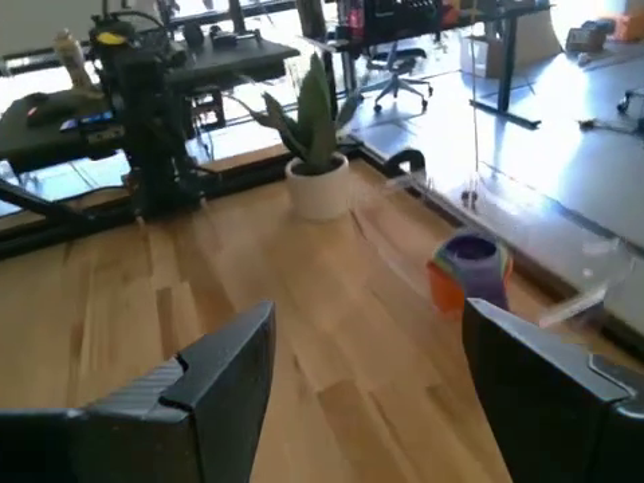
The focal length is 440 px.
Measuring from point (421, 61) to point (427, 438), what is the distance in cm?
388.6

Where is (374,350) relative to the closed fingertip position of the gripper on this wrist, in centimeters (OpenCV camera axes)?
(4.1, 9.3, 33.8)

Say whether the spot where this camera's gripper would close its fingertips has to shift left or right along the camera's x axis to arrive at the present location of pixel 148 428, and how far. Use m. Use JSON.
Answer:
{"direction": "left", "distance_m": 0.032}

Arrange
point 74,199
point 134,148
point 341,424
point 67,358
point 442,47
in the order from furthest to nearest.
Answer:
point 442,47, point 74,199, point 134,148, point 67,358, point 341,424

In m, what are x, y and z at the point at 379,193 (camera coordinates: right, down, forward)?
(0.095, -0.079, 0.721)

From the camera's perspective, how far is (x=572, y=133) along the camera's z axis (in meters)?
2.80

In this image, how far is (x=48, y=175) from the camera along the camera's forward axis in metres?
0.99

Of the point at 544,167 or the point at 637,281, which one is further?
the point at 544,167

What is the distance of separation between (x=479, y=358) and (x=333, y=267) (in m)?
0.48

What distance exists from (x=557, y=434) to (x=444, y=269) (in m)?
0.38

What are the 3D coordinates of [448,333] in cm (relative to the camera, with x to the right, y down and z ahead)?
(13.3, 9.6, 45.2)

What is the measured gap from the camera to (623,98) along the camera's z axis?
316.6 cm

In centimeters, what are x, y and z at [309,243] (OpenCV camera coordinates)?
(-1.8, 0.3, 62.8)

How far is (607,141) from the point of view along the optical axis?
264.1 cm

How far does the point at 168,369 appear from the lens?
69mm

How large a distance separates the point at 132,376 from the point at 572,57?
4961mm

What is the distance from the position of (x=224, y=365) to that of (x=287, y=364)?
0.39 meters

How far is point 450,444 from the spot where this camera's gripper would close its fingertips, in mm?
300

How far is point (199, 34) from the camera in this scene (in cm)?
140.4

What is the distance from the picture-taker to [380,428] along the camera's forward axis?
37.4 cm

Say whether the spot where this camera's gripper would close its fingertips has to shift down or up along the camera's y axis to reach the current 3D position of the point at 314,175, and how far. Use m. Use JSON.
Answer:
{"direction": "up", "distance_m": 0.118}

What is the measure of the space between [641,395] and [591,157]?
291.2 centimetres

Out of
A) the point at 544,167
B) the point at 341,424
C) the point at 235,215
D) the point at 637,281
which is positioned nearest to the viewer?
the point at 341,424

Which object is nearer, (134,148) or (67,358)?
(67,358)

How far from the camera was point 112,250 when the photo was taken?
0.68 m

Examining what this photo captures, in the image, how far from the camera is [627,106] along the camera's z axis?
2.97 m
